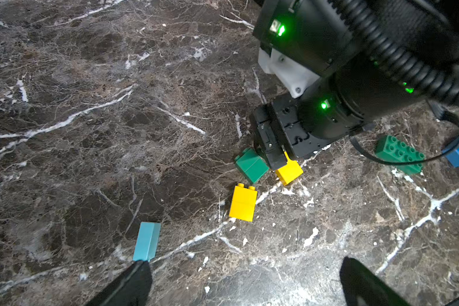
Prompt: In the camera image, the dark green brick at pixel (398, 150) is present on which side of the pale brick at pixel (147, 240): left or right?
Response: Right.

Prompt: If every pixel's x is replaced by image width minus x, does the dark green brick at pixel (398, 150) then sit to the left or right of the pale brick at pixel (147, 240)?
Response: Left.

